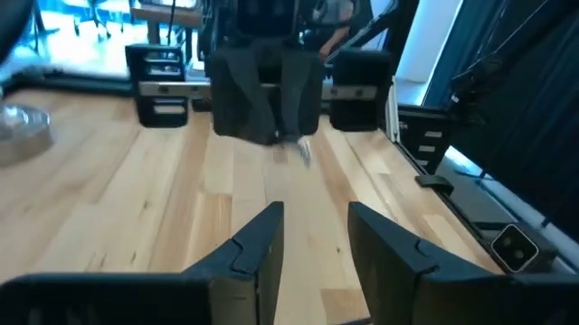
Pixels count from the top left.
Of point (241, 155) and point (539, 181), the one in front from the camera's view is point (241, 155).
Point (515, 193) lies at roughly 2043 mm from the camera.
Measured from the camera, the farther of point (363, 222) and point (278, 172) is point (278, 172).
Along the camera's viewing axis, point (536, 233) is 327 mm out.
